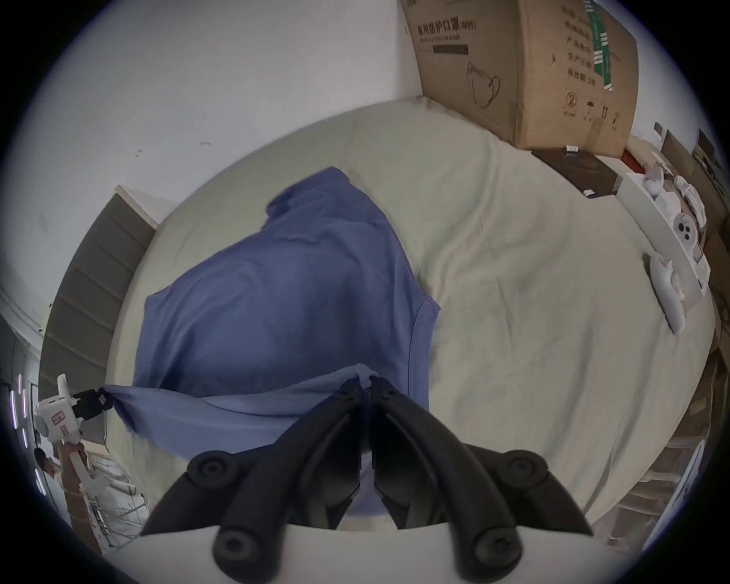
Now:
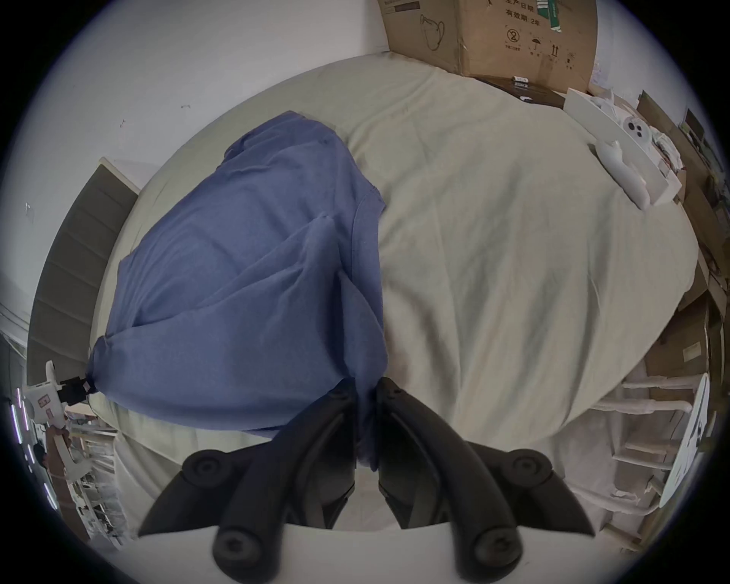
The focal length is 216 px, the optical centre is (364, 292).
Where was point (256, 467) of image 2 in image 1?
on the gripper
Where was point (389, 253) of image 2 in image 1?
hidden
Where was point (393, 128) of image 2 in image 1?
[472, 269]
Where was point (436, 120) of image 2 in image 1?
[517, 256]
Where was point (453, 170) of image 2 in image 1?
[535, 358]
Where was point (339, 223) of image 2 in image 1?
hidden
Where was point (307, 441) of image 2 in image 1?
on the gripper
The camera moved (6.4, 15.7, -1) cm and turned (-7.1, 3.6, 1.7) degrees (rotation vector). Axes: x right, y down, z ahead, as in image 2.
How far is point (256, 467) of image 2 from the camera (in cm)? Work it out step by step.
Match in image 1: it moves with the camera, so can't triangulate
Estimated depth: about 4.2 cm
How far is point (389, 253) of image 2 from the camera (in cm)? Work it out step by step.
Match in image 1: hidden, so can't triangulate
Estimated depth: about 16.2 cm
